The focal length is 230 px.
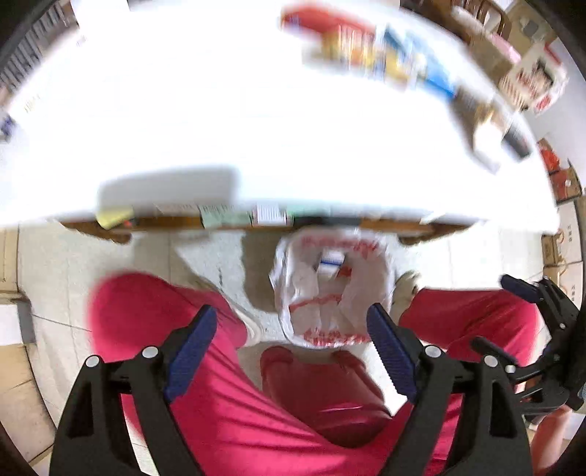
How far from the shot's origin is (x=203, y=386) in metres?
0.151

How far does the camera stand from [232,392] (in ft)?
0.562

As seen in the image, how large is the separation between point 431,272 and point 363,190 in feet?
2.483

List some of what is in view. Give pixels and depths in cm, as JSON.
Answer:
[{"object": "white table", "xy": [256, 128], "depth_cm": 12.5}, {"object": "white plastic trash bag", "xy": [330, 289], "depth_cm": 60.4}]

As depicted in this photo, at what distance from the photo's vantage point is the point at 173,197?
114 mm

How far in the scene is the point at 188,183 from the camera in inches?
4.57

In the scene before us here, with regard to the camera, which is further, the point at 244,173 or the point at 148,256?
the point at 148,256

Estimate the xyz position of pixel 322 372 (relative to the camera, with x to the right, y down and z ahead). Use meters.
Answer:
(0.071, 0.288, 0.453)

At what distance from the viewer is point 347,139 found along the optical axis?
0.431 ft

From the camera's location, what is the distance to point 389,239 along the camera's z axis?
2.282ft

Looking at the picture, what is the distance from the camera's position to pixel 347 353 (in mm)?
601

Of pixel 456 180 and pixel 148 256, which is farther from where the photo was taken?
pixel 148 256

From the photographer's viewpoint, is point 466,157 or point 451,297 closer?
point 466,157

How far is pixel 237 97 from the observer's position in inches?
4.96

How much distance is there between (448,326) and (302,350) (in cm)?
40.5

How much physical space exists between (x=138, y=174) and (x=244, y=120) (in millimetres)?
75

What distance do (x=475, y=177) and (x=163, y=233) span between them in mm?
717

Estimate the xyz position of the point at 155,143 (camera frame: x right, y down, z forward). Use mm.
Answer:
(-88, -66, 115)
